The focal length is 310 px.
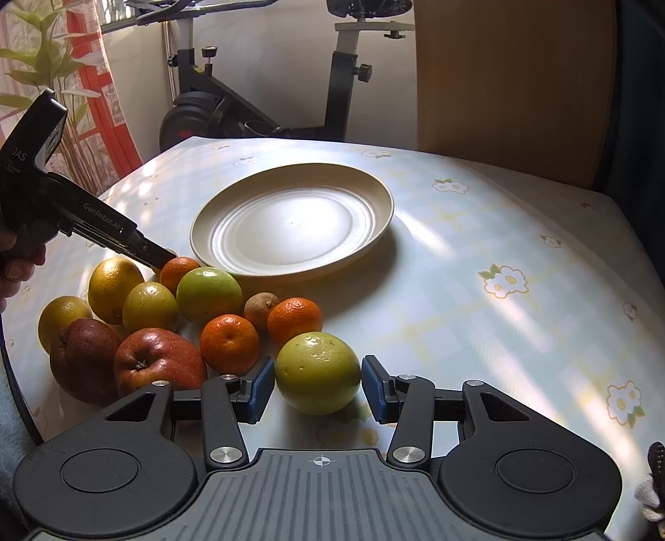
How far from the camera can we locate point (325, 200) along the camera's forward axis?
32.6 centimetres

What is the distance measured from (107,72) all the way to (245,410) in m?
1.065

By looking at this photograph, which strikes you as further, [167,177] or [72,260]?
[167,177]

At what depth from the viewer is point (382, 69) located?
0.848 metres

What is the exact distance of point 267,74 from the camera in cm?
101.2

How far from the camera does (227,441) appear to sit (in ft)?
0.206

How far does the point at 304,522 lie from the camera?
0.133 feet

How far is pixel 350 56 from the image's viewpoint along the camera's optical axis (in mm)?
630

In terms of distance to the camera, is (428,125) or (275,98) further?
(275,98)

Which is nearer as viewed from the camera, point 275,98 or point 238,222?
point 238,222

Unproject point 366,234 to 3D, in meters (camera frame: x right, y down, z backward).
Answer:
(0.042, -0.051, -0.273)

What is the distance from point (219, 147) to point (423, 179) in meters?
0.402

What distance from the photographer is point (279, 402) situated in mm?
182

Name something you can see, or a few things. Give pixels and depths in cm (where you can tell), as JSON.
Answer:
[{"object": "plate", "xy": [291, 217], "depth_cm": 31.5}, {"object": "yellow-green round fruit", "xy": [318, 377], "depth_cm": 13.0}, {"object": "wooden panel", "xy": [511, 83], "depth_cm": 30.6}, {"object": "flowered tablecloth", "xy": [499, 250], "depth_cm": 25.2}, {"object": "exercise bike", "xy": [258, 108]}, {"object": "green fruit", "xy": [210, 294], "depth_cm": 20.4}]

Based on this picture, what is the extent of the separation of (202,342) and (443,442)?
15.5cm

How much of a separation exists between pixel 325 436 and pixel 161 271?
0.187m

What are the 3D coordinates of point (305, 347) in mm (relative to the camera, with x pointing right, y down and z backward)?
(-6, 25, -138)

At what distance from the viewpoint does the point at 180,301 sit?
0.685 feet
